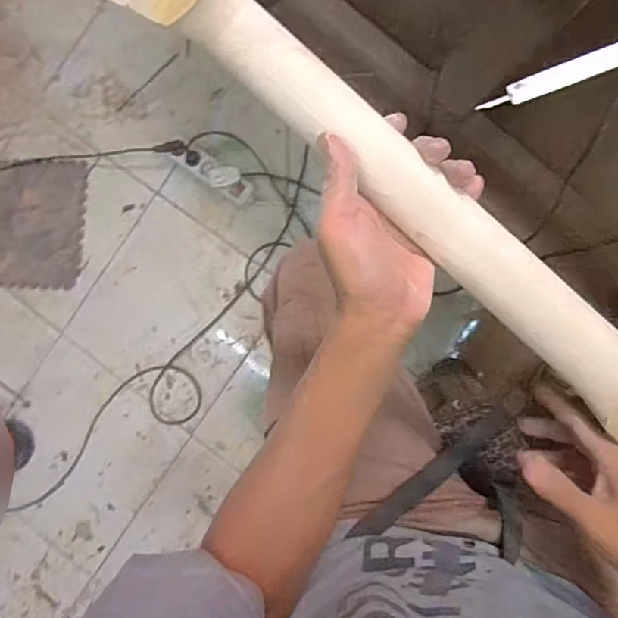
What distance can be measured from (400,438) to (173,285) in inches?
30.63

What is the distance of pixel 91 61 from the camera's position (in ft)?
4.01

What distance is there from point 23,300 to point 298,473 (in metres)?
1.09

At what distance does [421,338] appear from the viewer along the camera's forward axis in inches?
40.25

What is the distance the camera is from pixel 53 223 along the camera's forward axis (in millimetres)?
1214

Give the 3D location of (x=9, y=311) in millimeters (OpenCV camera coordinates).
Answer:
(-703, 10, 1212)

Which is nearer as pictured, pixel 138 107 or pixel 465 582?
pixel 465 582

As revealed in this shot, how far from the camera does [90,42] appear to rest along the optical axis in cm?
120.2

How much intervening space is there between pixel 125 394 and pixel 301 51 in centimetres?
98.6

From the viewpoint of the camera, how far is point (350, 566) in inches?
16.01

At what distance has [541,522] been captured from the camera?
0.48m

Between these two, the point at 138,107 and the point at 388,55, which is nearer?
the point at 388,55

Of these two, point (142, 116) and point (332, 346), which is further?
point (142, 116)

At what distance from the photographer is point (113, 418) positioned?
1.15 metres

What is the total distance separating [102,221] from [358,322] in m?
1.04

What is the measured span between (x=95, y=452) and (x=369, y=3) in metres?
1.21

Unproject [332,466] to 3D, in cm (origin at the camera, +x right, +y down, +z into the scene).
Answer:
(1.7, 11.2, 35.1)

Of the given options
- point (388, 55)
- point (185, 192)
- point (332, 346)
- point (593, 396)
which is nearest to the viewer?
point (332, 346)

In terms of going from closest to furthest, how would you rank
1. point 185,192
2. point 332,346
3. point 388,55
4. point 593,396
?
point 332,346
point 593,396
point 388,55
point 185,192

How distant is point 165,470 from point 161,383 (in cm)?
19.7

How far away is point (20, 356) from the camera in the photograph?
3.988ft

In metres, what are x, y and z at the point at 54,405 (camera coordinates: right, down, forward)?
(-0.592, 0.228, 1.184)

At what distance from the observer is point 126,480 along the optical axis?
1.13 meters
